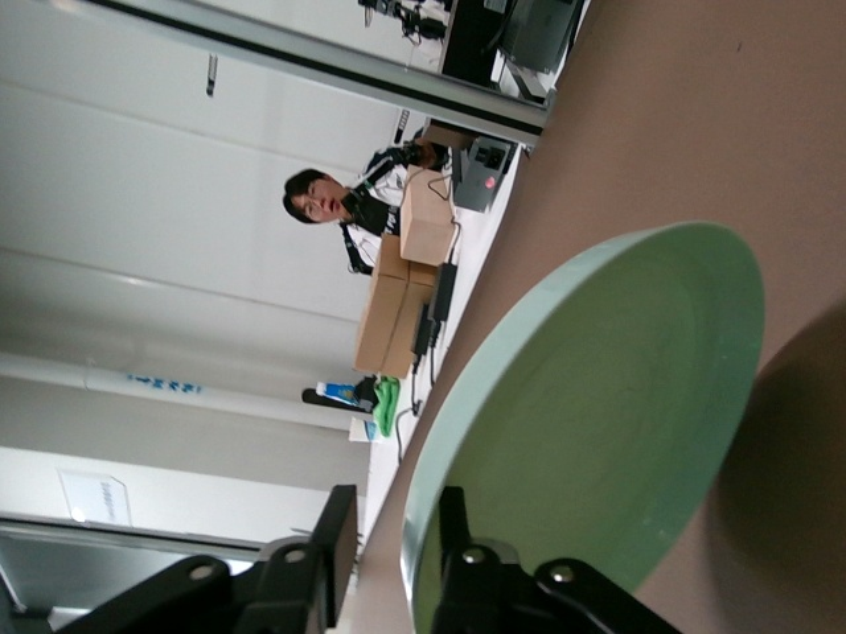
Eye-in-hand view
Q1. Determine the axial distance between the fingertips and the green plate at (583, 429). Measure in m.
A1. About 0.038 m.

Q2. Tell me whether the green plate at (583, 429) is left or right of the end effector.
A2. Right.

